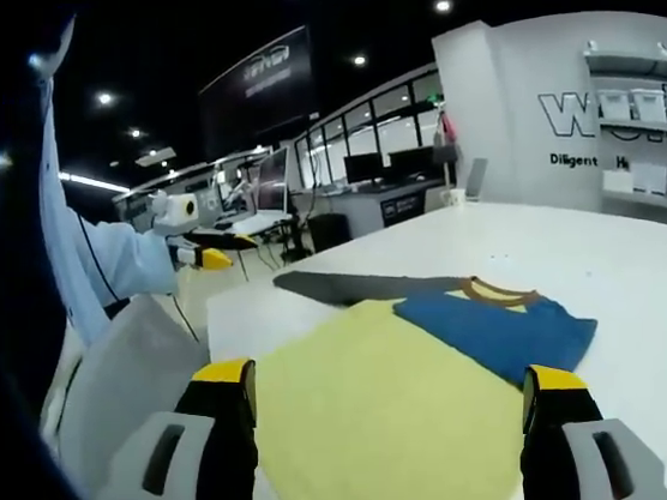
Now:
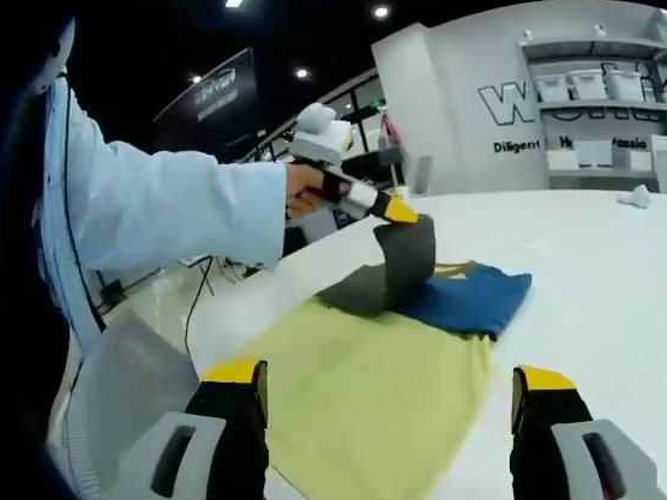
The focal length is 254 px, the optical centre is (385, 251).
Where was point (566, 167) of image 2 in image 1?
[621, 189]
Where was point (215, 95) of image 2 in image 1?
[265, 72]
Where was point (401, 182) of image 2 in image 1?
[453, 182]
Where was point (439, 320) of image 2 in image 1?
[494, 362]
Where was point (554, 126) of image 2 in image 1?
[612, 144]
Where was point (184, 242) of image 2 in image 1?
moved
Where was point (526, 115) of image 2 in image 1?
[585, 129]
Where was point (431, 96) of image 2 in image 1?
[490, 97]
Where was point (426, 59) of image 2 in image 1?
[487, 58]
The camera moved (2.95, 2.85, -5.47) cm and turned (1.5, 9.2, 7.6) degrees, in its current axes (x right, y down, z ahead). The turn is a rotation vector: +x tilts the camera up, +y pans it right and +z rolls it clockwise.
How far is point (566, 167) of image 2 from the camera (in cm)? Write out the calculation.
In image 1: (621, 189)
Lens distortion: too large to triangulate
Estimated depth ≈ 155.8 cm
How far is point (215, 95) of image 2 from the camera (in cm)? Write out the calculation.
In image 1: (265, 72)
Lens distortion: too large to triangulate
Estimated depth ≈ 61.4 cm
